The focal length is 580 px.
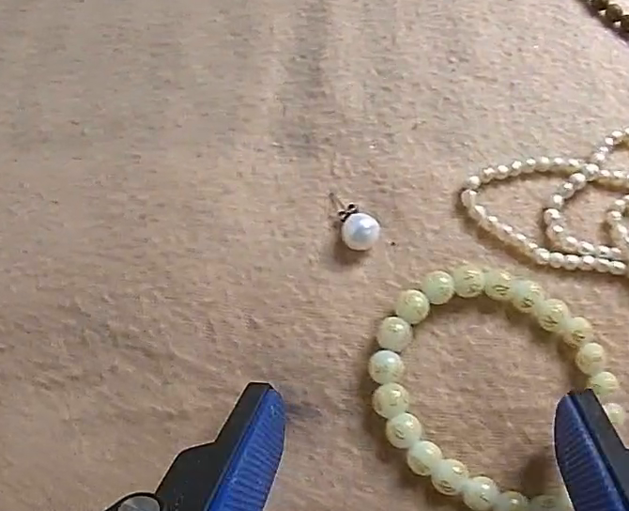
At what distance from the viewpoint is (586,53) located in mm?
165

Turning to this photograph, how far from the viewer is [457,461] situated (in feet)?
0.389

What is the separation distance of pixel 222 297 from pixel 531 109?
101mm

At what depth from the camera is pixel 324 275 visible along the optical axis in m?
0.139

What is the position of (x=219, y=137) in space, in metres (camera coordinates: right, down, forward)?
(-0.026, -0.032, 0.155)

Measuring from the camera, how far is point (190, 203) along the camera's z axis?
0.147 m

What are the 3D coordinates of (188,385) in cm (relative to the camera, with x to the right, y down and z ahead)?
(-3.0, 3.0, 13.0)

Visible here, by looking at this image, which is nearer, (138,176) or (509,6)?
(138,176)

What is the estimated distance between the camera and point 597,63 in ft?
0.536

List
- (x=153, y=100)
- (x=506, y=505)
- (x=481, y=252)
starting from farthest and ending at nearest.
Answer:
(x=153, y=100)
(x=481, y=252)
(x=506, y=505)

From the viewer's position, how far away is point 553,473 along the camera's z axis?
11.8 cm

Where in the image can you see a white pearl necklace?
[611, 224]

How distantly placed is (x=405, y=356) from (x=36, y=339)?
9.2 cm

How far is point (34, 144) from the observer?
15.7 cm

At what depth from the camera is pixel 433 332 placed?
0.133 m

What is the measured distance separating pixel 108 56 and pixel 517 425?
158 mm

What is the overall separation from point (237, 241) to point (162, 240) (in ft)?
0.064

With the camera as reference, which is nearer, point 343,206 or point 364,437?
point 364,437

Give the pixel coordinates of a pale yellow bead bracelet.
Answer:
(413,307)
